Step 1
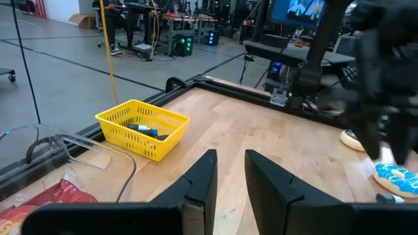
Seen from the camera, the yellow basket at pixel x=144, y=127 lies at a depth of 45.9 cm.
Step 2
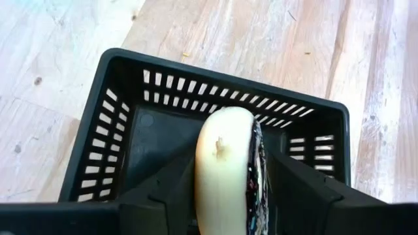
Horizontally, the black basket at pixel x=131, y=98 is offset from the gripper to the left.
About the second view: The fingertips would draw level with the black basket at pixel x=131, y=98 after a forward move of 5.0 cm.
